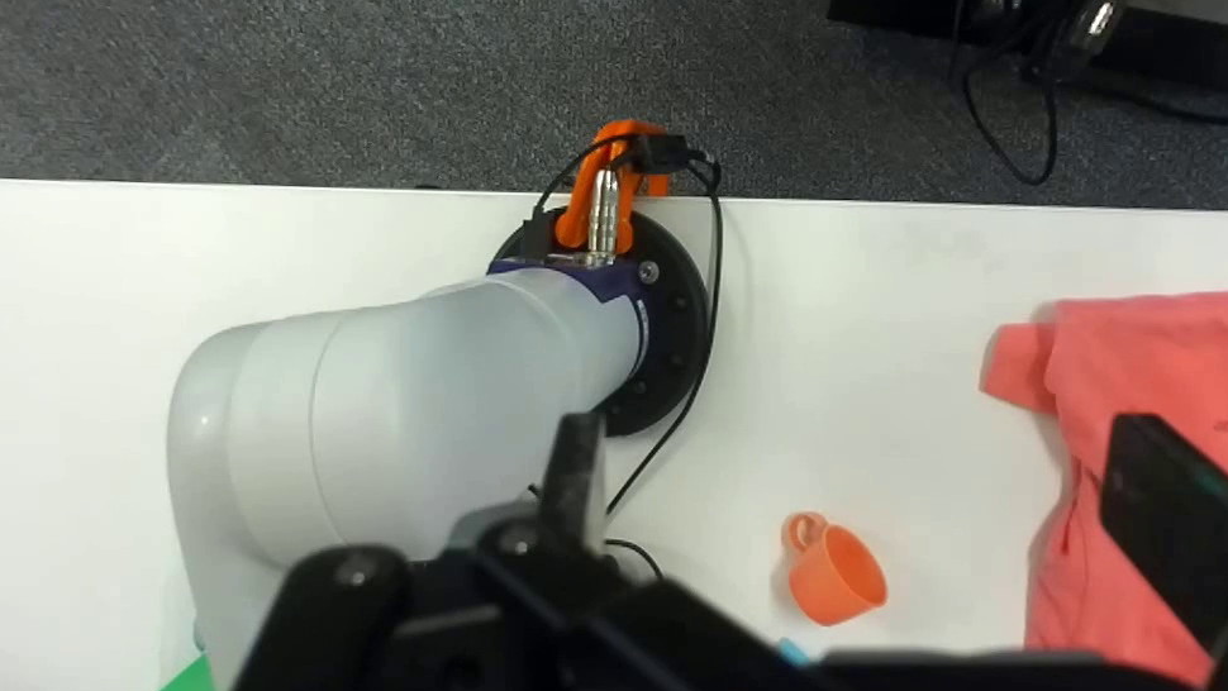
The real-world width of the orange cup at [838, 584] is close to 0.06 m.
